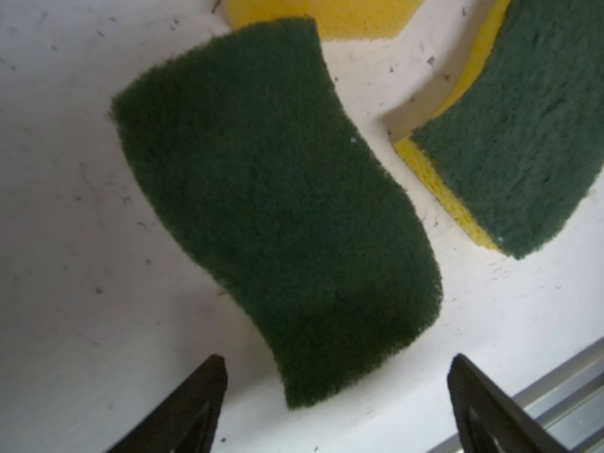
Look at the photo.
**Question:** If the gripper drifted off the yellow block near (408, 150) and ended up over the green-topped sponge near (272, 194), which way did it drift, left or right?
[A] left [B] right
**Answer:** [A] left

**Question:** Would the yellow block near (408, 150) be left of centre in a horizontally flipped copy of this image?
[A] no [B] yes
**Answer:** [B] yes

